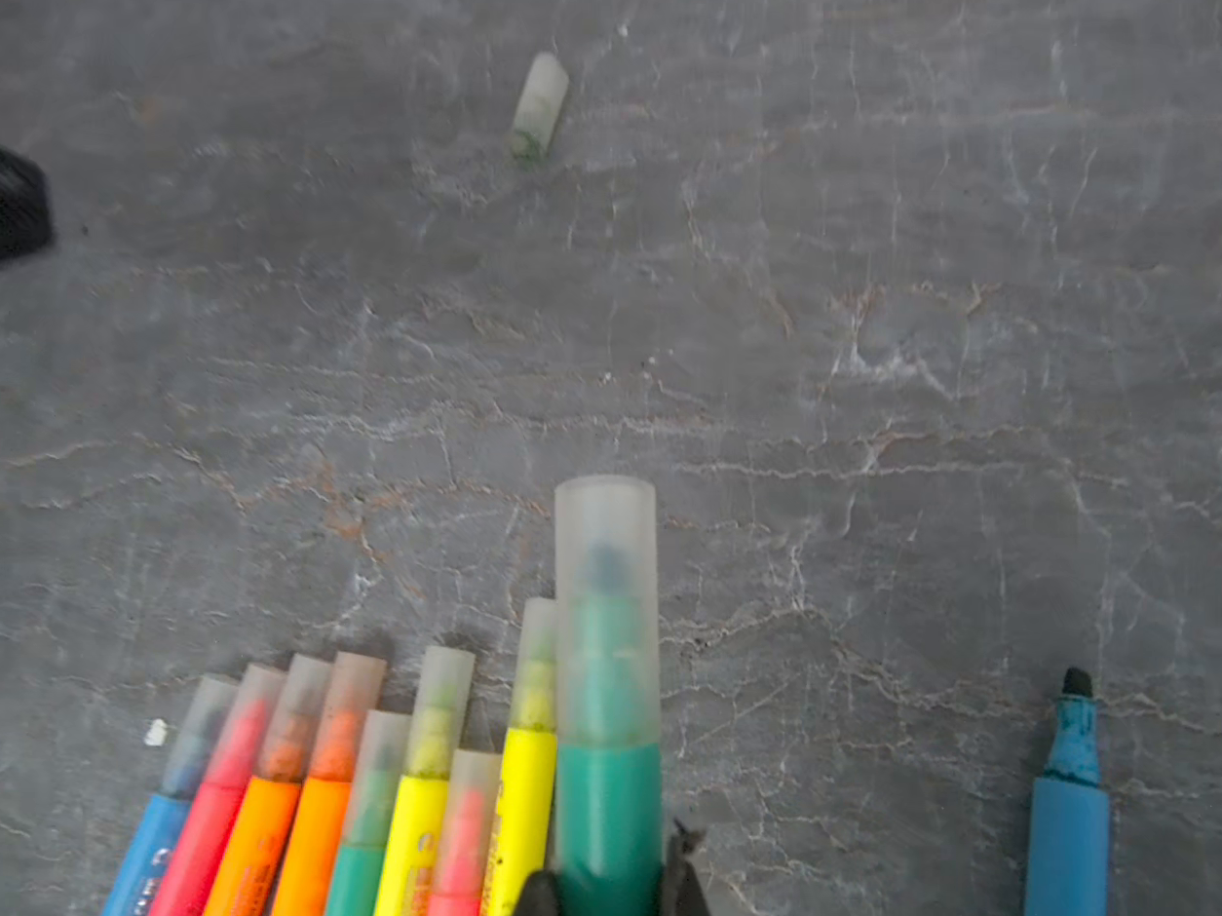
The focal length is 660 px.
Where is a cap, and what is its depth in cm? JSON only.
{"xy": [604, 505], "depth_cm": 9.5}
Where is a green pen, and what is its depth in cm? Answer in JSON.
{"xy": [611, 855], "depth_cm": 8.6}
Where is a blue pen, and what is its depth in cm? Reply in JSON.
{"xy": [1065, 879], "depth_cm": 14.6}
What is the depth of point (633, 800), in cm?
8.8
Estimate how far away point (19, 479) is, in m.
0.279
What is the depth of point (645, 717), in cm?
9.1
